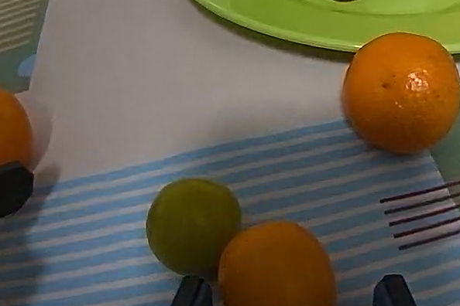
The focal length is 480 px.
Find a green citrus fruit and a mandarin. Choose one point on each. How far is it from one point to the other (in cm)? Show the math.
Green citrus fruit: at (194, 225), depth ≈ 12.8 cm
Mandarin: at (402, 93), depth ≈ 14.4 cm
Offset across the image ≈ 7.2 cm
Depth offset = 14.4 - 12.8 = 1.6 cm
Straight-line distance = sqrt(offset across the image^2 + depth offset^2) = sqrt(7.2^2 + 1.6^2) = 7.4 cm
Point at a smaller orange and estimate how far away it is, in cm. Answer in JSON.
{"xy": [276, 285], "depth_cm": 11.2}
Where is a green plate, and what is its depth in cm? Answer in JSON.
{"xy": [276, 13], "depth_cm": 19.4}
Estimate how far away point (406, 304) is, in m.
0.098
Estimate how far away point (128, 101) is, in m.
0.188
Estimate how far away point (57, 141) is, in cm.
17.7
